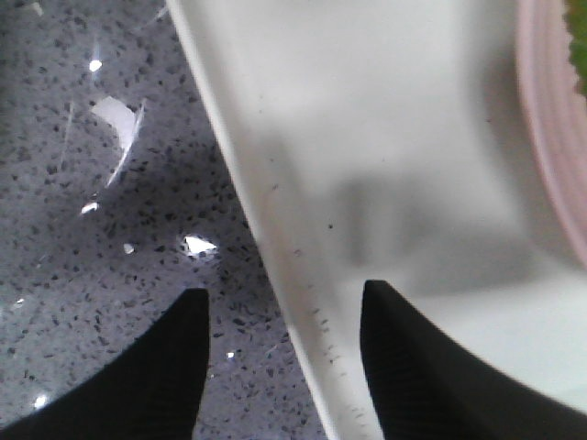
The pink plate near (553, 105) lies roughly 88 millimeters from the fingertips.
